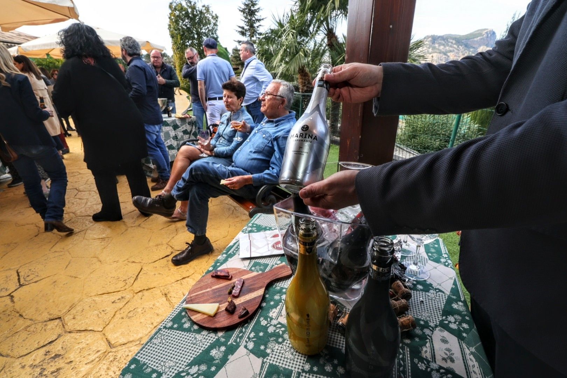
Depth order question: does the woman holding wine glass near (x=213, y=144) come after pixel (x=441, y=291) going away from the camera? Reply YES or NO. YES
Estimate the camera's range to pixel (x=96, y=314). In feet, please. 5.8 feet
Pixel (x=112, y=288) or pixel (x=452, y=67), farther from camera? pixel (x=112, y=288)
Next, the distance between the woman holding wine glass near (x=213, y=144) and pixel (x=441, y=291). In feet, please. 6.5 feet
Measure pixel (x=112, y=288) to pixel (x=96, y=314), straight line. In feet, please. 0.7 feet
